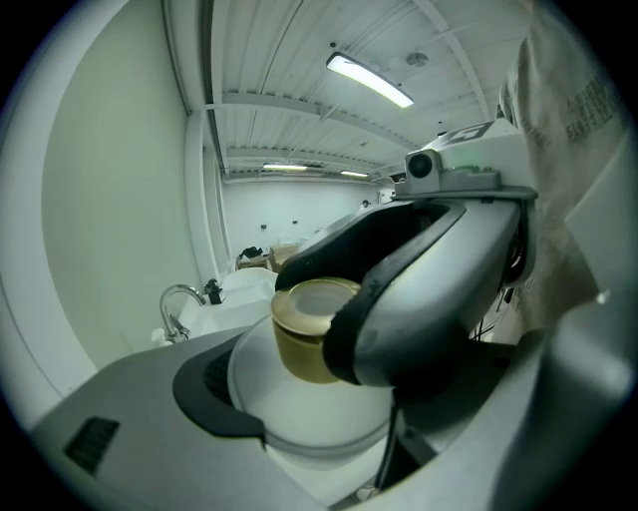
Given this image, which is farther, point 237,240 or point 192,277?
point 237,240

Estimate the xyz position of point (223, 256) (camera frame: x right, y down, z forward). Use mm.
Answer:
(-1673, 57, 2415)

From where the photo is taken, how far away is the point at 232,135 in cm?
219.3

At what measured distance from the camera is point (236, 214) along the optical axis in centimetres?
428.9

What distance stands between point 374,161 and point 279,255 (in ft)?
14.643

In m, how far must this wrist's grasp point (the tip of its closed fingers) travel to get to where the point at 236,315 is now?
0.798

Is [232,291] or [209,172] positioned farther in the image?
[209,172]

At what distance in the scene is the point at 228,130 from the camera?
1998 mm

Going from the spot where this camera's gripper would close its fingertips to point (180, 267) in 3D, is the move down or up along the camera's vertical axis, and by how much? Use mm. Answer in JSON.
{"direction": "down", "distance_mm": 59}

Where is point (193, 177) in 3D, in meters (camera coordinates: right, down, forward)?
(-1.320, -0.815, 1.225)

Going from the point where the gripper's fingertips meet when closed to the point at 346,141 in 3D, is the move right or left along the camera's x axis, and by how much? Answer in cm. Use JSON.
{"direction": "right", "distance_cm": 66.8}

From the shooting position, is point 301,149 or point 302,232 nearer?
point 301,149

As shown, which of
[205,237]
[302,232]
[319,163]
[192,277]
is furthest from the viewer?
[302,232]

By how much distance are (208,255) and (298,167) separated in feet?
11.260

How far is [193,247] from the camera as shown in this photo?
135.3cm

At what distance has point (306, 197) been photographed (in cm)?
518.7

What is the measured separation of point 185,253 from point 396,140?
4.238 metres

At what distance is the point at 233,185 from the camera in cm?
406.0

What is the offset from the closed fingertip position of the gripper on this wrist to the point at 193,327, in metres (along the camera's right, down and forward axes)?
(-0.561, 0.277, 0.406)

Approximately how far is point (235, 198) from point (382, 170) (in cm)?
520.8

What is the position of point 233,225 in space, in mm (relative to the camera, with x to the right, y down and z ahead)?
(-2640, -899, 4308)

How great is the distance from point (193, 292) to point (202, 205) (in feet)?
4.823

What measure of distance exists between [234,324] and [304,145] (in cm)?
389.1

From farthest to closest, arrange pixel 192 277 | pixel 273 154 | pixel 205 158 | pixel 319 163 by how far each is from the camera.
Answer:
pixel 319 163, pixel 273 154, pixel 205 158, pixel 192 277

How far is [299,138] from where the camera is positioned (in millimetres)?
2806

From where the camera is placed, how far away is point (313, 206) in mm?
5367

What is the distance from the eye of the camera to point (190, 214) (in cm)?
128.4
